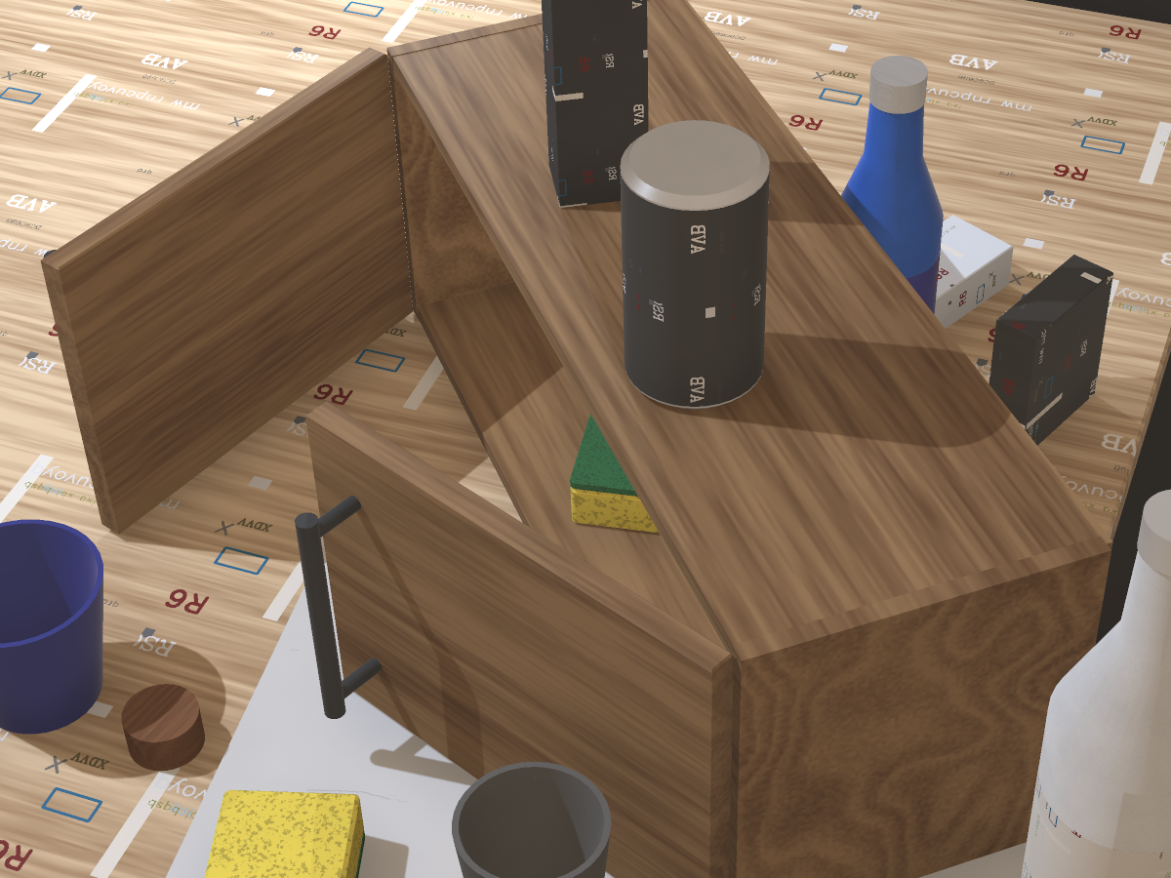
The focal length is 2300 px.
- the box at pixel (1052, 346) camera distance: 1.29 m
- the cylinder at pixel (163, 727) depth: 1.16 m
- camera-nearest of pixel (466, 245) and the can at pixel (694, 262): the can at pixel (694, 262)
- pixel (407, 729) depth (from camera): 1.18 m
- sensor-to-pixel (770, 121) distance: 1.25 m
